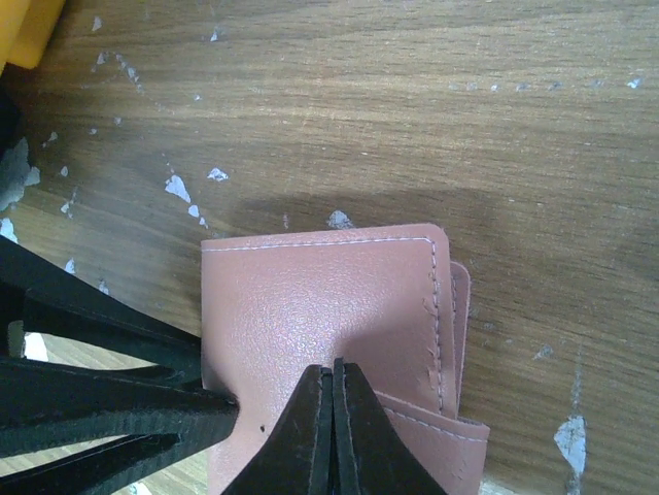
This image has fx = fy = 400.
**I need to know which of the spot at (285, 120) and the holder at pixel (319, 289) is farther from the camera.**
the spot at (285, 120)

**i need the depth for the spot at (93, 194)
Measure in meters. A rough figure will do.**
0.17 m

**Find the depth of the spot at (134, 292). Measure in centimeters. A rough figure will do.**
16 cm

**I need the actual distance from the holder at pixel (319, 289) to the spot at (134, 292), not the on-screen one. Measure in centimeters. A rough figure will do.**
9 cm

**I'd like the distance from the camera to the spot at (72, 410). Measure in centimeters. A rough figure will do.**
8 cm

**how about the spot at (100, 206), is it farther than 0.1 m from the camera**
yes

